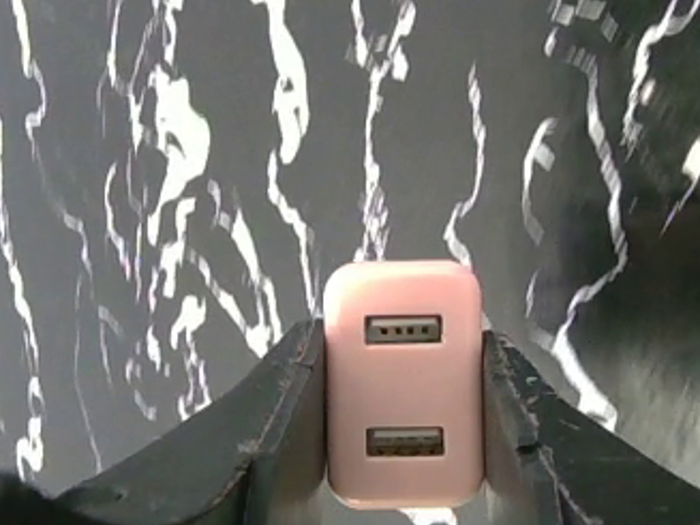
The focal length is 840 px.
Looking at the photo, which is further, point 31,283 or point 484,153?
point 31,283

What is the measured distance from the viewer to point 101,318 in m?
0.328

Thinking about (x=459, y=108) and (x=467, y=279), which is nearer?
(x=467, y=279)

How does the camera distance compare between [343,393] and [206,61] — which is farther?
[206,61]

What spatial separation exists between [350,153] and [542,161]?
0.201 feet

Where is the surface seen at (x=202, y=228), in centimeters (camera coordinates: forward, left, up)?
(28.3, 4.9, 1.1)

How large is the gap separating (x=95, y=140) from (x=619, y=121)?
205 mm

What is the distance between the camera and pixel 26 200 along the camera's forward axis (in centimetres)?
35.5

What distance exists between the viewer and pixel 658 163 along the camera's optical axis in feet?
0.590

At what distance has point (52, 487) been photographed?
1.207 ft

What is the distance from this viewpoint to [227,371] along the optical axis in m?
0.283

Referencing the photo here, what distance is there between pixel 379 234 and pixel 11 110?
19.8 centimetres

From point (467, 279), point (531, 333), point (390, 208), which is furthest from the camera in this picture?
point (390, 208)

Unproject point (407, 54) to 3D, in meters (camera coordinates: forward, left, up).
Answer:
(0.221, -0.016, 0.055)

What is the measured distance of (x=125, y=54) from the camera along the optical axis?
0.301m

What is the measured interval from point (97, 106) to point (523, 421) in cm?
25.6

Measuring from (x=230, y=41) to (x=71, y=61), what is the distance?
8.9 centimetres

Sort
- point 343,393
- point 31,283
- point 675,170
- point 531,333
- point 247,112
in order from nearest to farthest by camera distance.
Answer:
point 343,393 → point 675,170 → point 531,333 → point 247,112 → point 31,283

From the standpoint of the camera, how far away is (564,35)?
0.627ft

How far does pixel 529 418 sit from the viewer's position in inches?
3.88

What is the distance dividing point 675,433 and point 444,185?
8.4 cm

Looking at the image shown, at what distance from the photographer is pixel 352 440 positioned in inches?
5.22

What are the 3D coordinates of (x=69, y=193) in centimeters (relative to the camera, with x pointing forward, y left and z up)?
(33.3, 10.8, 2.7)
